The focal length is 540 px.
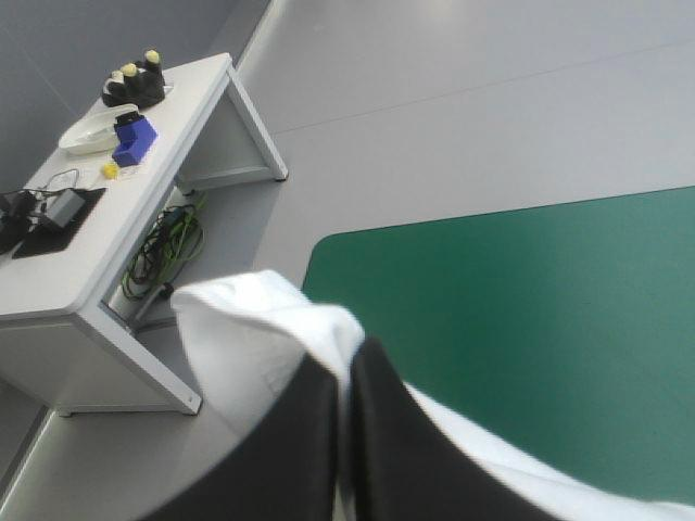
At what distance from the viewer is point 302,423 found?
0.082 meters

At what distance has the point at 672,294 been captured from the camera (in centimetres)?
54.7

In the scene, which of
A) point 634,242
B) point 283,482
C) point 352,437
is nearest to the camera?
point 283,482

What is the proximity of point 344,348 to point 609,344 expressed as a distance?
19.87 inches

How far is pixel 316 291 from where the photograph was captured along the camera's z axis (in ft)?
2.390

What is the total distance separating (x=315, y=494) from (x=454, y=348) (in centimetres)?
54.9

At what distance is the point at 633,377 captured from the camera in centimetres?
50.1

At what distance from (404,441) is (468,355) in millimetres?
525

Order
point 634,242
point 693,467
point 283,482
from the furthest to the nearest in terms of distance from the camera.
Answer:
1. point 634,242
2. point 693,467
3. point 283,482

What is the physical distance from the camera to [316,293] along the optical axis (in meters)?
0.725

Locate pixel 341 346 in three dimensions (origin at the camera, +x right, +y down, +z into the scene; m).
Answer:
(0.000, 0.023, 0.110)

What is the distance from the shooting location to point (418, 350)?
604 millimetres

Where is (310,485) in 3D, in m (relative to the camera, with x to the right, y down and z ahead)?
(-0.004, 0.030, 0.065)

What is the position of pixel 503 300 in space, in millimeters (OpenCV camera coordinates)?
(182, 76, 613)

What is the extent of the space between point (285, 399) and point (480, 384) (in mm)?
500

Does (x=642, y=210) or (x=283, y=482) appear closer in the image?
(x=283, y=482)

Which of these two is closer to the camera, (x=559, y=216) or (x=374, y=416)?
(x=374, y=416)

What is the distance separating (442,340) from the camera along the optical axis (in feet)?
1.974

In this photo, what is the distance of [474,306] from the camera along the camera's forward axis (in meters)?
0.620

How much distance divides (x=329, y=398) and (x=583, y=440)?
468 millimetres

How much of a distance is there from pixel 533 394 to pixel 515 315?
0.318ft

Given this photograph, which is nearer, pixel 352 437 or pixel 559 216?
pixel 352 437

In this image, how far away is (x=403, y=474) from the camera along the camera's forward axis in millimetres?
68
